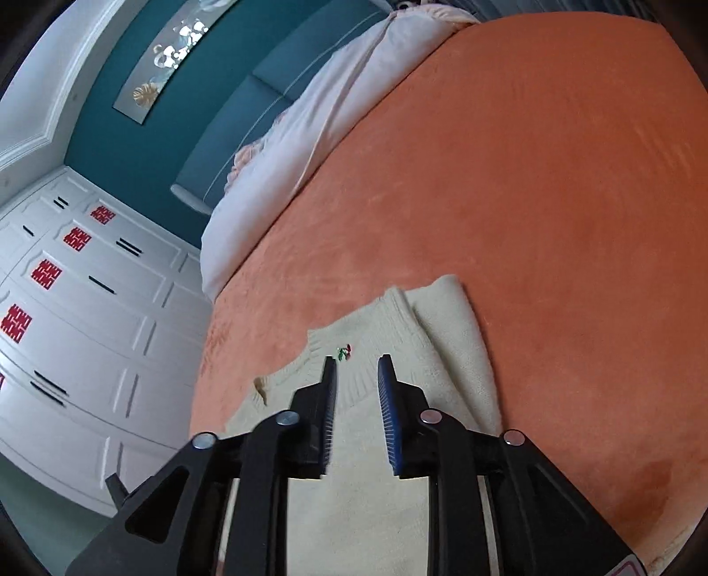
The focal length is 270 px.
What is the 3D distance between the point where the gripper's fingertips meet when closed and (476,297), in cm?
14.4

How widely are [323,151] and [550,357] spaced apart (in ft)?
2.81

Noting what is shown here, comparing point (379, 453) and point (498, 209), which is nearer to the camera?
point (379, 453)

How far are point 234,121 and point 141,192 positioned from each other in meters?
0.96

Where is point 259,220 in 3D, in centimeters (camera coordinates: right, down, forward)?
(-32.6, -26.7, 87.7)

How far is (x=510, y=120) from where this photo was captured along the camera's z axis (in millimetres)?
278

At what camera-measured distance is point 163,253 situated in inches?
64.45

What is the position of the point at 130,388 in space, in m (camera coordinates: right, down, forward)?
(-1.096, 0.445, 0.950)

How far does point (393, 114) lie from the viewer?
61.7 centimetres

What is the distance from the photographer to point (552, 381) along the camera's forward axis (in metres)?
0.14

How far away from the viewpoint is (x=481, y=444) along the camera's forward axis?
0.07 meters

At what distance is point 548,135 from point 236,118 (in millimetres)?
1694

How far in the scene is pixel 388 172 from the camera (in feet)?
1.51

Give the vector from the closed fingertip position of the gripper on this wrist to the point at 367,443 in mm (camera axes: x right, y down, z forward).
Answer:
(10, 87, 80)

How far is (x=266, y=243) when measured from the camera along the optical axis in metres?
0.86

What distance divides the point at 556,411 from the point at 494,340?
77mm

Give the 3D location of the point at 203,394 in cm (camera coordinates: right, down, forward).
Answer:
(-44.4, 28.2, 68.1)

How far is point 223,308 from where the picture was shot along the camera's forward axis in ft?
2.95

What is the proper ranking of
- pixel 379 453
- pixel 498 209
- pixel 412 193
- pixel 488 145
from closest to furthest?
1. pixel 379 453
2. pixel 498 209
3. pixel 488 145
4. pixel 412 193

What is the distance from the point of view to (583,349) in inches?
5.17

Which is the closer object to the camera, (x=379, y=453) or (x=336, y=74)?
(x=379, y=453)

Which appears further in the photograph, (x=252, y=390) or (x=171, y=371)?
(x=171, y=371)

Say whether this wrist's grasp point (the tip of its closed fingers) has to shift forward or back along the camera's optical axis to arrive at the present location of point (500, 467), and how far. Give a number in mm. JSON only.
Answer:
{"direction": "back", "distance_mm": 69}

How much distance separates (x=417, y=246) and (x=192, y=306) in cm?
174.4

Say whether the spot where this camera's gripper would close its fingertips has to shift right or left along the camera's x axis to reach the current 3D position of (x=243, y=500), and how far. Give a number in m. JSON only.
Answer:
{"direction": "left", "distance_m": 0.027}

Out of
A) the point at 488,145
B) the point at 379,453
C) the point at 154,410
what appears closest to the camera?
the point at 379,453

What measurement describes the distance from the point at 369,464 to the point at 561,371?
0.16m
